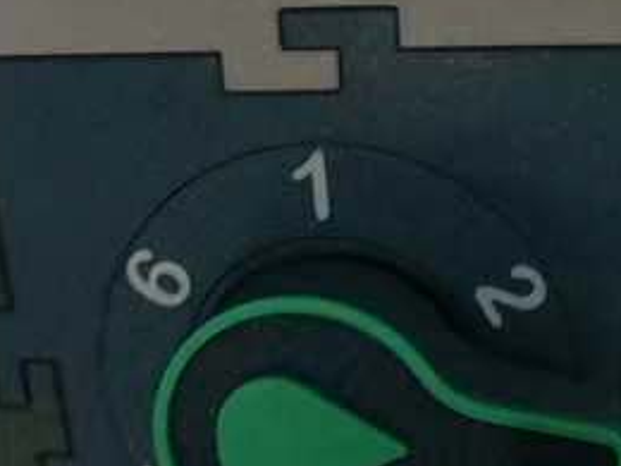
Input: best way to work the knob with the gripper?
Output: Grip its sides and twist gently.
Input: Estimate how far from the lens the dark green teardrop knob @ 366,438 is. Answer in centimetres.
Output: 13.3 cm.
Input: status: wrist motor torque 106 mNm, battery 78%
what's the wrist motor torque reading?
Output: 106 mNm
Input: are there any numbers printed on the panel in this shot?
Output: Yes, there are numbers printed on the panel.
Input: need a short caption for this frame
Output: Close-up of a green and black knob on a dark panel with white markings around it.
